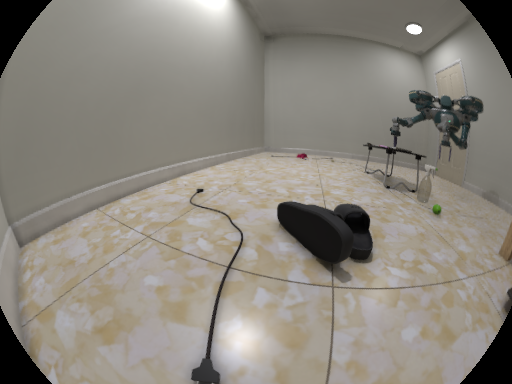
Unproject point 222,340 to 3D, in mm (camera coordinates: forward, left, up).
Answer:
(175, 49, -216)

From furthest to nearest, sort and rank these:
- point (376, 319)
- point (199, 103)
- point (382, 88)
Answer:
1. point (382, 88)
2. point (199, 103)
3. point (376, 319)

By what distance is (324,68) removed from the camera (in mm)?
2389

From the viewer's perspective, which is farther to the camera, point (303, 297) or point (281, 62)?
point (281, 62)

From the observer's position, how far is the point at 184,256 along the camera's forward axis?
36.1cm

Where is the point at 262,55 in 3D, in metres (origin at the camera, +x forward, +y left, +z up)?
(2.531, -0.126, 2.653)

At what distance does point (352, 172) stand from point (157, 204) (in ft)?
5.21

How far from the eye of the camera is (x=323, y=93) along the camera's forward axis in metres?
2.57

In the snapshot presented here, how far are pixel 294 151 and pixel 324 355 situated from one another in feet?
10.36

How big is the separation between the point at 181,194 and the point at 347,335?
838mm

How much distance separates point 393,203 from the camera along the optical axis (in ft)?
2.21

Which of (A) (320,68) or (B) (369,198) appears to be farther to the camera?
(A) (320,68)

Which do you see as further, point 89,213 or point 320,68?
point 320,68

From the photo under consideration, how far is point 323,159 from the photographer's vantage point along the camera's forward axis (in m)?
2.34

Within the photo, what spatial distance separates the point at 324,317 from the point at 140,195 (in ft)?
3.10

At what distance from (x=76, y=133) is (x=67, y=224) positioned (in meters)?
0.41

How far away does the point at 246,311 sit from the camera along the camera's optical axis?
0.23 m

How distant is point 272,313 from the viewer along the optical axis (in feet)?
0.74

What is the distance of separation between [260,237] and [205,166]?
3.884ft

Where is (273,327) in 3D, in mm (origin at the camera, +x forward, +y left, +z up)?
(201, -27, -209)

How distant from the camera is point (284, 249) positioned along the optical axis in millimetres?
401

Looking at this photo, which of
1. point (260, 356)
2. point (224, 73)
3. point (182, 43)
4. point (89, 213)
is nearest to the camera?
point (260, 356)

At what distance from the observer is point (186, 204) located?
67.1 cm
